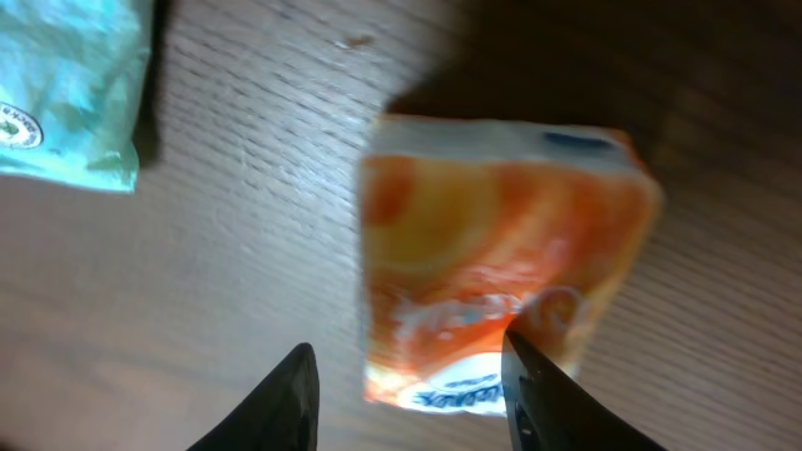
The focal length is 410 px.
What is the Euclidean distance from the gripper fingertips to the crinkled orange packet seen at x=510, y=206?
Something like 0.048 meters.
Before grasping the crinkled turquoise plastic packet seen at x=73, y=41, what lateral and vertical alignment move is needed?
Move the gripper 0.057 meters to the left and 0.071 meters up.
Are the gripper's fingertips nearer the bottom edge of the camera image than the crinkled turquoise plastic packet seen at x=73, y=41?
Yes.
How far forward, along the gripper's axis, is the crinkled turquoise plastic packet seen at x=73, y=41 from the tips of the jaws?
Around 0.006 meters to go.
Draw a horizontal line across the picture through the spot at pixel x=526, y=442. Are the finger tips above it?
Yes.
